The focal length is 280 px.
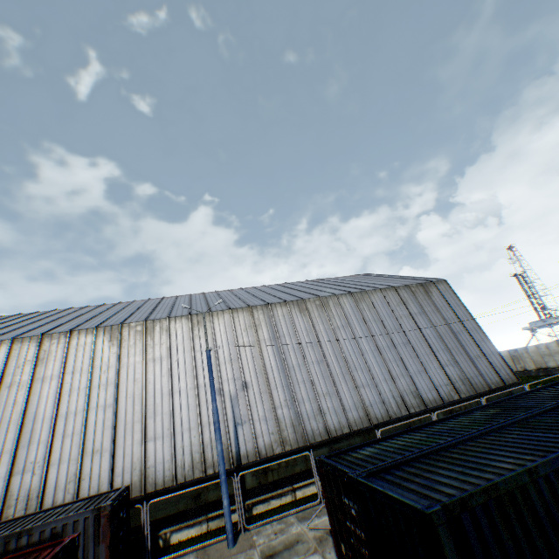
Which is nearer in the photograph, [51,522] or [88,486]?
[51,522]

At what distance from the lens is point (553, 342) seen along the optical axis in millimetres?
33094

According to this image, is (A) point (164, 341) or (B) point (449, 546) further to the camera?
(A) point (164, 341)

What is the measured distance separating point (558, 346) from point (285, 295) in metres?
33.6

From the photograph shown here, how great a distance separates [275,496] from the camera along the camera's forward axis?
14.1 metres

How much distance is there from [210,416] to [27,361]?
36.4ft

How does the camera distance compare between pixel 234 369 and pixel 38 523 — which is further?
pixel 234 369

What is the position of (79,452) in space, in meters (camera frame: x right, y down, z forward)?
(-10.13, 8.75, 14.18)

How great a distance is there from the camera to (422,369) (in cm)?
2038

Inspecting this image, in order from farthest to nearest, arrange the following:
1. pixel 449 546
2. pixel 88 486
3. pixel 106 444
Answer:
1. pixel 106 444
2. pixel 88 486
3. pixel 449 546

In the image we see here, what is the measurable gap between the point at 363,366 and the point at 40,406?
19.4 metres

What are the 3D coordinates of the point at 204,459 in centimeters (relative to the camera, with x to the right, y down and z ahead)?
(-398, 960, 1488)

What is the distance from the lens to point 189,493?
1404 centimetres

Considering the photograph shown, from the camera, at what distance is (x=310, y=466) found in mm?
15711

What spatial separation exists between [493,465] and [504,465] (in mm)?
200

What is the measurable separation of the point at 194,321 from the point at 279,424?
28.6ft

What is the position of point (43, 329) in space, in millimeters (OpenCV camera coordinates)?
(-15889, 3378, 18797)

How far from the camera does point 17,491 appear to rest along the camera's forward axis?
12945 mm

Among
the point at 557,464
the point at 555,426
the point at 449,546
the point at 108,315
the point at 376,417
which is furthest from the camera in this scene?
the point at 108,315

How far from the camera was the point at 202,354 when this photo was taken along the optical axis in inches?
719

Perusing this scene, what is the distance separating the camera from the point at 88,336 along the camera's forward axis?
696 inches

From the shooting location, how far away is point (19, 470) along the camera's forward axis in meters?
13.4

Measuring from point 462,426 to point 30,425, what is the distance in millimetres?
19793
